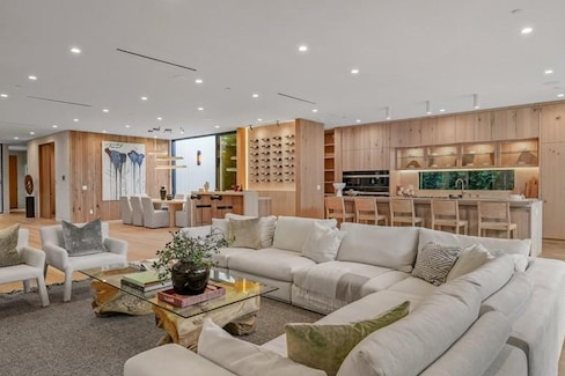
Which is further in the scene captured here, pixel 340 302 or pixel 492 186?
pixel 492 186

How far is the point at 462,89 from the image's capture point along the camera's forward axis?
6.40m

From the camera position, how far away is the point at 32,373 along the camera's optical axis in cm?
248

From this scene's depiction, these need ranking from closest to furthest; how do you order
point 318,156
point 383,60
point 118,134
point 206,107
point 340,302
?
point 340,302 < point 383,60 < point 206,107 < point 318,156 < point 118,134

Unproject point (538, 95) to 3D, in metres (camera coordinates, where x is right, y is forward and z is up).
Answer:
(4.72, 6.89, 1.70)

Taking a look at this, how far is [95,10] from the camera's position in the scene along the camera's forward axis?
352 centimetres

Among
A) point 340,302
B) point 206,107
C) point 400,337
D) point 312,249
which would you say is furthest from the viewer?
point 206,107

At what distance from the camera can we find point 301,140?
9329mm

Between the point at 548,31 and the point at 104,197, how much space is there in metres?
11.9

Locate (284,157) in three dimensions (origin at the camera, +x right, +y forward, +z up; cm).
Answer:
(5, 986, 79)

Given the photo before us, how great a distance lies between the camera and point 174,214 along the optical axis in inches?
412

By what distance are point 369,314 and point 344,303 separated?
0.88 m

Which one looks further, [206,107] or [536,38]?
[206,107]

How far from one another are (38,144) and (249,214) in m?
8.49

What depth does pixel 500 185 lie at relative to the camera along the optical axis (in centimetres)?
860

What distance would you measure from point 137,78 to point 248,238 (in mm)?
3164

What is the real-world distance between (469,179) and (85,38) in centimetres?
845

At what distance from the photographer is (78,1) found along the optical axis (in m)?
3.34

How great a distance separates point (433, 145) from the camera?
9.32 metres

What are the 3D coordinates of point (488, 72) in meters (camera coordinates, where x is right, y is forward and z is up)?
(2.97, 5.42, 1.67)

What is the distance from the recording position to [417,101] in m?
7.36

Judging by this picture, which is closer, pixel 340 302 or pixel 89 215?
pixel 340 302

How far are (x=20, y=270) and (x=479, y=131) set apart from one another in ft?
28.9
